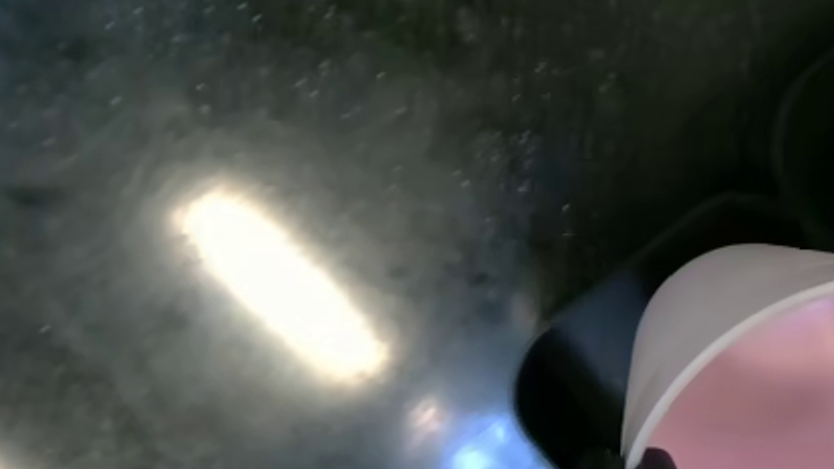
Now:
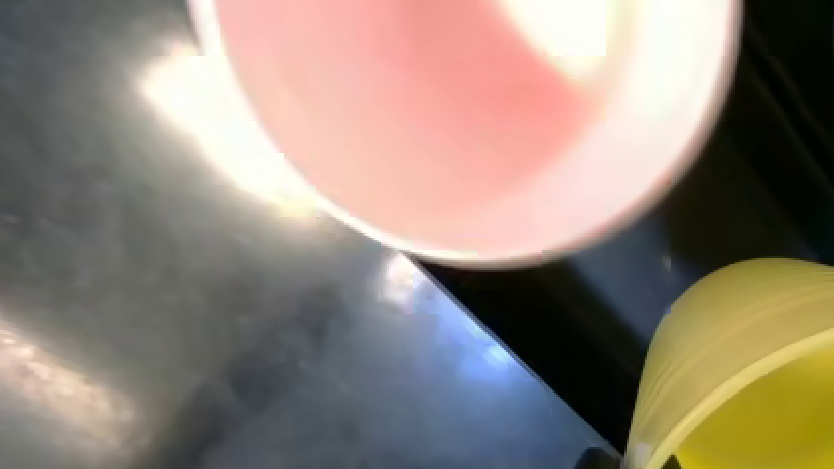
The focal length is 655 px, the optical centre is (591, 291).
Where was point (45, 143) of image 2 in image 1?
[306, 449]
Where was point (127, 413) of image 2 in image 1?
out of view
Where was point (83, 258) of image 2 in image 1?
out of view
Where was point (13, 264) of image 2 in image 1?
out of view
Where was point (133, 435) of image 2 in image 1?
out of view
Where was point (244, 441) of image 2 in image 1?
out of view
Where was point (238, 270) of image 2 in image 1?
out of view
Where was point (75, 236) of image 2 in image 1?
out of view
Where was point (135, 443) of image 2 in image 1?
out of view
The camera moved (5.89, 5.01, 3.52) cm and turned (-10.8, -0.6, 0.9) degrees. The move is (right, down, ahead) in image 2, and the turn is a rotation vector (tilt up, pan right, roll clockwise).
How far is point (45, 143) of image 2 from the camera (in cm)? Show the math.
Match in image 1: (306, 449)
Lens distortion: small
Without the rotation = (306, 449) rotated by (10.8, 0.6, -0.9) degrees = (323, 326)
Shift in x = 323 − 45 = 278 px
Pixels from centre = 323 − 591 = -268 px
Depth = (focal length × move right − pixels from centre × move ahead) ÷ shift = (655 × 5.89 − (-268) × 3.52) ÷ 278 = (3857.95 − (-943.36)) ÷ 278 = 4801.31 ÷ 278 = 17.3 cm
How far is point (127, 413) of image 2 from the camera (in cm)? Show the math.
Match in image 1: out of view, so can't triangulate
Depth by eye ≈ 19.7 cm
